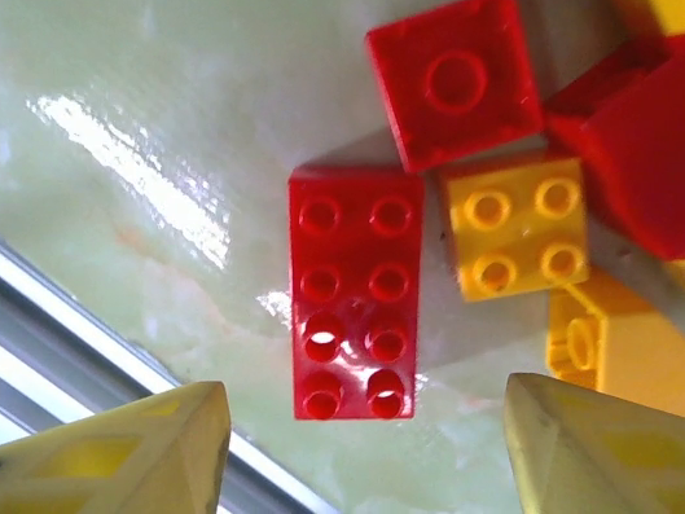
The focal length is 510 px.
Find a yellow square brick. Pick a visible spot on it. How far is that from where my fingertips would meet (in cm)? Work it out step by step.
Where the fingertips would meet: at (366, 401), depth ≈ 9.3 cm
Yellow square brick: at (516, 219), depth ≈ 11.9 cm
Forward = object depth - fingertip depth = 11.9 - 9.3 = 2.6 cm
Right of the fingertips ≈ 3.6 cm
Down from the fingertips ≈ -3.3 cm
Total distance = √(forward² + right² + down²) = √(2.6² + 3.6² + (-3.3)²) = 5.5 cm
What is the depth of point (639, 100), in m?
0.101
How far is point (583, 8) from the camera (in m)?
0.127
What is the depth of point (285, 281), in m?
0.141
